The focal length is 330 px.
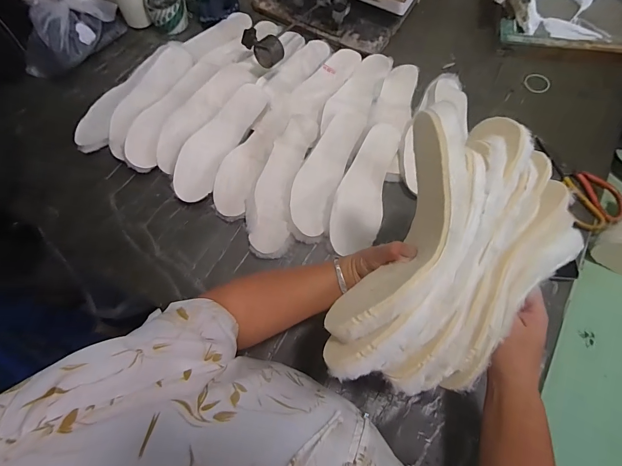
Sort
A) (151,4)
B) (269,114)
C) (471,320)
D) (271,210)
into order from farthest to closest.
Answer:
1. (151,4)
2. (269,114)
3. (271,210)
4. (471,320)

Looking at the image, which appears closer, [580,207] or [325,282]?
[325,282]

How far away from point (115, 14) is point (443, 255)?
2.775 feet

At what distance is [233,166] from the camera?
0.614m

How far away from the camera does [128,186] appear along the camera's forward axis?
61.7 cm

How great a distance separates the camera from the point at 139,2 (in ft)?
2.372

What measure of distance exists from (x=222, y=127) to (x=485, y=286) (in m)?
0.521

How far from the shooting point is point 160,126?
61.8cm

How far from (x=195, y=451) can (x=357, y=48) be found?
0.774 metres

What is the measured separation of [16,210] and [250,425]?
650 millimetres

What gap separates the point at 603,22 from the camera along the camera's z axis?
2.410 ft

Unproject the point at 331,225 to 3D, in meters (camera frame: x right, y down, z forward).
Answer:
(0.035, -0.013, 0.558)

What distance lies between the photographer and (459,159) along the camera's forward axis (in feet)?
1.002

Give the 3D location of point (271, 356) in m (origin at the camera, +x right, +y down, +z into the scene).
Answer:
(-0.061, 0.189, 0.505)

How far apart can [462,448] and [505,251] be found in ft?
0.948

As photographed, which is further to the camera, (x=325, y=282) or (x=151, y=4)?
(x=151, y=4)

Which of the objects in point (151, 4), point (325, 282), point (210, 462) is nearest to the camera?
point (210, 462)

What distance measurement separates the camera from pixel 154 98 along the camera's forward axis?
63.2 cm

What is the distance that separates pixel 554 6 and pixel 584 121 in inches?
13.03

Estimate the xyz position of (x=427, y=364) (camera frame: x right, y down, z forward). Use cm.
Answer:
(11.7, 13.3, 33.2)

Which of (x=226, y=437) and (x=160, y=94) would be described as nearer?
(x=226, y=437)

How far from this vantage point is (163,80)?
2.137ft

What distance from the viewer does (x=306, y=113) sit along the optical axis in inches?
24.97
